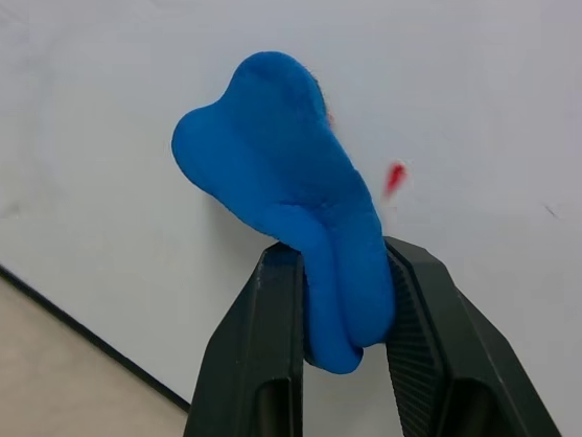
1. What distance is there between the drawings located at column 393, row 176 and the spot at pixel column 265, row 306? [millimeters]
About 56 mm apart.
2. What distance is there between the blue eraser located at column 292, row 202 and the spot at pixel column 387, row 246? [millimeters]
About 23 mm apart.
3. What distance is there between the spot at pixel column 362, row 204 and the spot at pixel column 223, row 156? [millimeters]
About 35 mm apart.
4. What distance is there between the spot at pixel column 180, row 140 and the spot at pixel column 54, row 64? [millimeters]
About 65 mm apart.
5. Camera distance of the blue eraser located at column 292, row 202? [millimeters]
Estimated at 93 mm.
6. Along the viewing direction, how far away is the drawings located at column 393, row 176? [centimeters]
Estimated at 10.8 cm.
